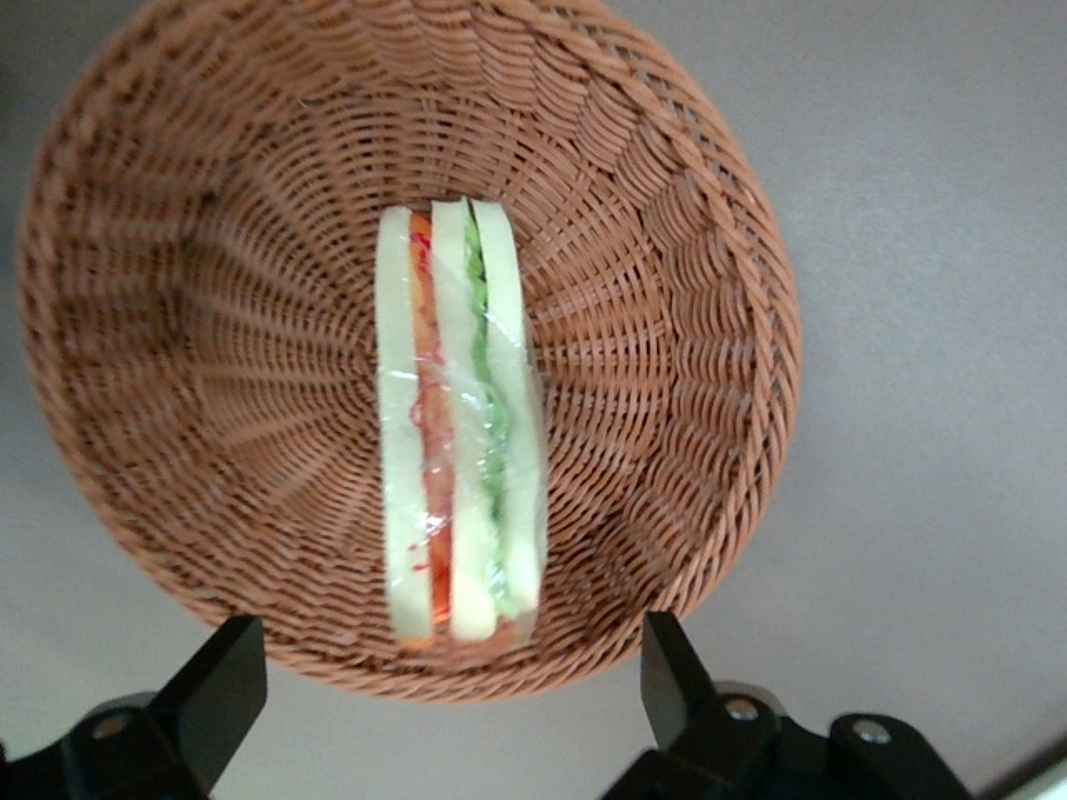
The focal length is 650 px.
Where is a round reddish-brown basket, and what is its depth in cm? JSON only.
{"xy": [202, 299], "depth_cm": 27.8}
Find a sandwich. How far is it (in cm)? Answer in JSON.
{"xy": [452, 434], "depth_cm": 20.0}
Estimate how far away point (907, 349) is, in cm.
27.3
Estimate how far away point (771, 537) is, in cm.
30.9
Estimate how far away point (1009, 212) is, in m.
0.251
